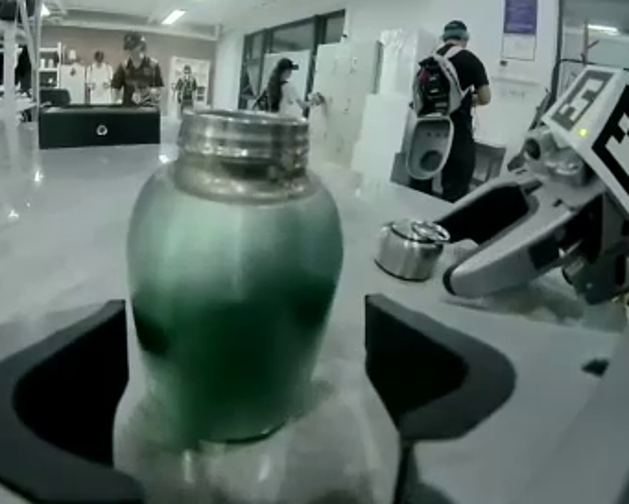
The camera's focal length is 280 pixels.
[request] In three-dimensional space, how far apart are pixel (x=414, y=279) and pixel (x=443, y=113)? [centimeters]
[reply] 205.7 centimeters
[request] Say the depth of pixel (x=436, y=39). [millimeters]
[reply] 2213 millimeters
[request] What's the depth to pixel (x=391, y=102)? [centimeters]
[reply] 242.4 centimeters
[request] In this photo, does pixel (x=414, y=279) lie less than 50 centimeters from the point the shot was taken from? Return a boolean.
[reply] true
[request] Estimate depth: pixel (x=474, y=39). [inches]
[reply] 79.8 inches
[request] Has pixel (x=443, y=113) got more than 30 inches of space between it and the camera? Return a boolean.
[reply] true
